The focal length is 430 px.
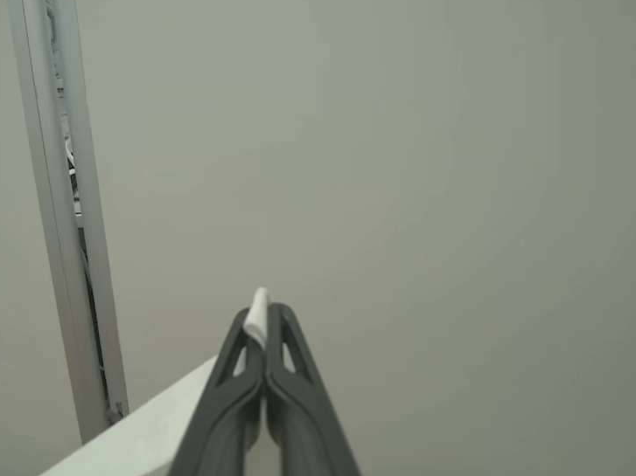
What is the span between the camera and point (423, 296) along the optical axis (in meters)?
0.495

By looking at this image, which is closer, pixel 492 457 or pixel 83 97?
pixel 83 97

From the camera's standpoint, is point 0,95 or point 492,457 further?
point 492,457

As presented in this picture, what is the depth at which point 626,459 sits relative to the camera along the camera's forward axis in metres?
0.502

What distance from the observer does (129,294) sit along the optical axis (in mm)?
493

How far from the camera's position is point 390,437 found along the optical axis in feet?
1.693

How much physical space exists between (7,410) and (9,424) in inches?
0.80

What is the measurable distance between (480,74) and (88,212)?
437 mm

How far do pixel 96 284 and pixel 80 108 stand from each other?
0.649 feet

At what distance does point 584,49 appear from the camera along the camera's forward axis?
1.496 ft

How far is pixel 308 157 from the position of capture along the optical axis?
1.577 ft

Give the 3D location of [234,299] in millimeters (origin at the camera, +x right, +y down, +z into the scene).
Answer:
(-99, 72, 503)

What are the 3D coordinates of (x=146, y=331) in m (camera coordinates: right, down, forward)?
(-0.210, 0.114, 0.500)

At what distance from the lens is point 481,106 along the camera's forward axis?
1.531 ft

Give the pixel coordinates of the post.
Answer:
(67, 193)

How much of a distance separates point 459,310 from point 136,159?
401mm

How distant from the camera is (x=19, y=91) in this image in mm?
443
